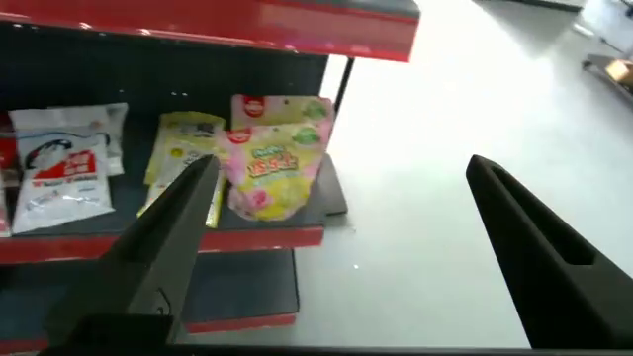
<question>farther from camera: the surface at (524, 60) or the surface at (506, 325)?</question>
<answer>surface at (524, 60)</answer>
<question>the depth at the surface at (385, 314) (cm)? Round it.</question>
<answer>108</answer>
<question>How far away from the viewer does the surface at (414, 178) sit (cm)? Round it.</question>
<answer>146</answer>
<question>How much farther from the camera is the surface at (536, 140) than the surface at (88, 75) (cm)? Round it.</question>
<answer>122</answer>
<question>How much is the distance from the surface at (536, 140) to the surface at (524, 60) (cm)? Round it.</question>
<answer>84</answer>
